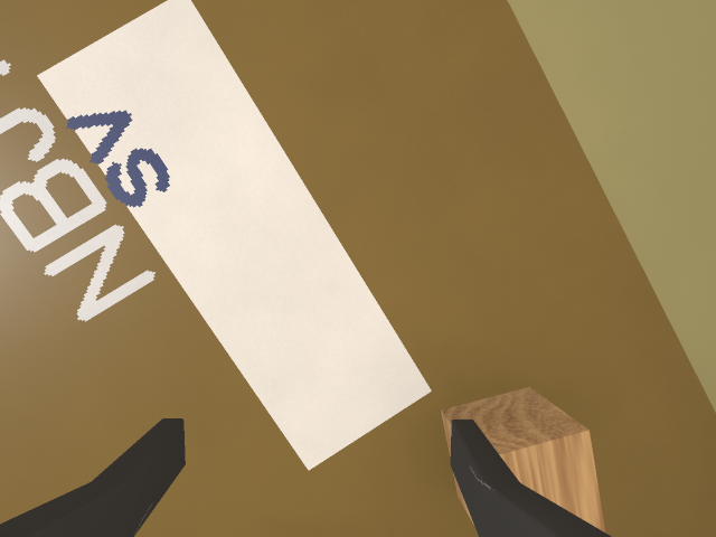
Which is nearer to us in this shot, the spot at column 715, row 391 or the block near column 537, row 449?

the block near column 537, row 449

What distance separates the spot at column 707, row 341 from the camera?

16.7cm

Please estimate how far the spot at column 328, row 284 lies from the spot at column 715, row 391.

15.7cm

What is the distance between the camera and the spot at column 1, row 237?

13.4cm

What's the camera's distance to the spot at column 328, row 284?

14.7cm

Distance from the spot at column 519, row 77 to the block near column 537, row 449?

11.9cm

What's the depth to the spot at column 519, row 77?

14.8cm

